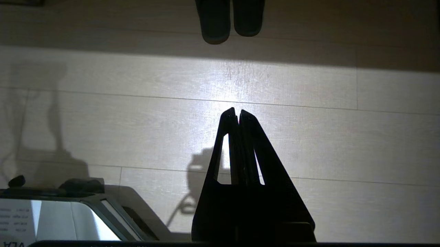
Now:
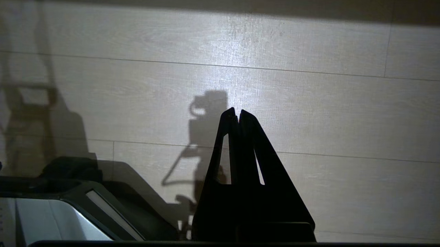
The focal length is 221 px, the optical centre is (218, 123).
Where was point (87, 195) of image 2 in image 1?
[102, 202]
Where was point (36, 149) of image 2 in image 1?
[48, 174]
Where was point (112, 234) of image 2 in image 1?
[122, 236]
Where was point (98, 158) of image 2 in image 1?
[105, 183]
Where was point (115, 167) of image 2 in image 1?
[120, 192]
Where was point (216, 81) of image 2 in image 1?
[215, 114]
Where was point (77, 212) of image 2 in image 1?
[94, 214]
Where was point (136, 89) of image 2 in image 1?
[145, 120]
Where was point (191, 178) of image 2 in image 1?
[191, 202]
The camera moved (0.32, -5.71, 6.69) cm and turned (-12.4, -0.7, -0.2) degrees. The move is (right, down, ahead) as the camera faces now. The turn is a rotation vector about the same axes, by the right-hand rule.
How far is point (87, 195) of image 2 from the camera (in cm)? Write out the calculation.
Same point in image 1: (102, 202)
Lens distortion: small
Corrected for the turn = (102, 202) rotated by (12.4, 0.7, 0.2) degrees = (111, 151)
Parallax in y = 151 - 195 = -44 px
Pixels from centre = 151 - 123 = 28 px
Depth = (focal length * move down - pixels from centre * move ahead) / parallax = (221 * (-5.71) - 28 * 6.69) / (-44) = (-1261.91 - 187.32) / (-44) = -1449.23 / (-44) = 32.9 cm
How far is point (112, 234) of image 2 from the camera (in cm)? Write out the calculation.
Same point in image 1: (122, 236)
Lens distortion: small
Corrected for the turn = (122, 236) rotated by (12.4, 0.7, 0.2) degrees = (132, 180)
Parallax in y = 180 - 234 = -54 px
Pixels from centre = 180 - 123 = 57 px
Depth = (focal length * move down - pixels from centre * move ahead) / parallax = (221 * (-5.71) - 57 * 6.69) / (-54) = (-1261.91 - 381.33) / (-54) = -1643.24 / (-54) = 30.4 cm
